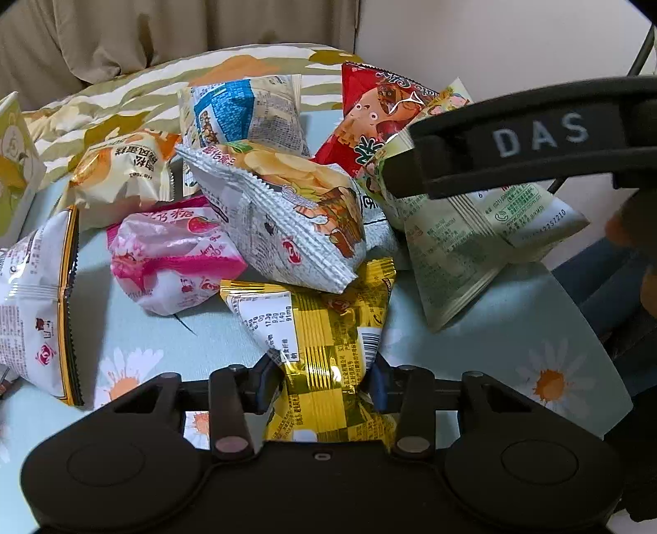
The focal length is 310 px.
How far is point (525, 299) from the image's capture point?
167 mm

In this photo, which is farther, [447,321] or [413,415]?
[447,321]

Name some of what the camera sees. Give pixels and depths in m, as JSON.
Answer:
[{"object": "pale blue daisy-print sheet", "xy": [473, 330], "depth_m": 0.172}, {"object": "potato-chip bag", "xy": [287, 206], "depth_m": 0.118}, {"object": "pink bag", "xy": [171, 255], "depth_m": 0.145}, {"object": "gold-and-yellow bag", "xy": [328, 330], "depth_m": 0.121}]

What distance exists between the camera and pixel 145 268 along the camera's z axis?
14.5 centimetres

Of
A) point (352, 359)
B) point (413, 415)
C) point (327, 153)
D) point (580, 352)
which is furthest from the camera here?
point (327, 153)

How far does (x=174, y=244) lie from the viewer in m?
0.146

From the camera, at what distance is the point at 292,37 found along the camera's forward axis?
1.094m

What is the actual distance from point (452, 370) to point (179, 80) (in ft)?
3.389

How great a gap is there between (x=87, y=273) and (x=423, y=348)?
24.1cm

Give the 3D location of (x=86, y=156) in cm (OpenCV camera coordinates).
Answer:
(-18.8, -9.1, 17.4)

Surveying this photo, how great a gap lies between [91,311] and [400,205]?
208 millimetres

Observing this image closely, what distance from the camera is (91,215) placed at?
0.591 ft

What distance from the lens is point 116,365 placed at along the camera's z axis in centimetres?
14.7

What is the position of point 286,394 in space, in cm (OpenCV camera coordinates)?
(-1.6, 4.8, 10.9)

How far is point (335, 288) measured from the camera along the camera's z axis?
110 millimetres

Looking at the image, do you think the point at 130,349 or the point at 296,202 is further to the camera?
the point at 130,349

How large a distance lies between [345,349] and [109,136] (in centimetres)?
83.0

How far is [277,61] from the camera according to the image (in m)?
0.833
